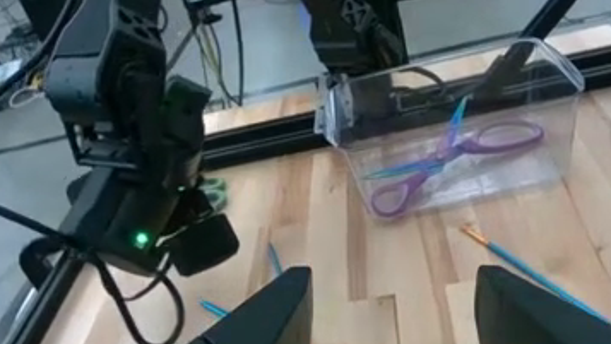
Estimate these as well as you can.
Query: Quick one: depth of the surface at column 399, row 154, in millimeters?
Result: 540 millimeters
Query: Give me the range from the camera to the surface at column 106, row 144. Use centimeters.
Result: 41.6 centimeters
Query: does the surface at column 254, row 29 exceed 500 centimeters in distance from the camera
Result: no
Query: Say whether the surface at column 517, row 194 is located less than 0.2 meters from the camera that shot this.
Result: no
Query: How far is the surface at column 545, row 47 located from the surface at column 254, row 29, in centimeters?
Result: 364.6 centimeters
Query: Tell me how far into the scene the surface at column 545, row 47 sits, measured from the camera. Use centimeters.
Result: 57.3 centimeters
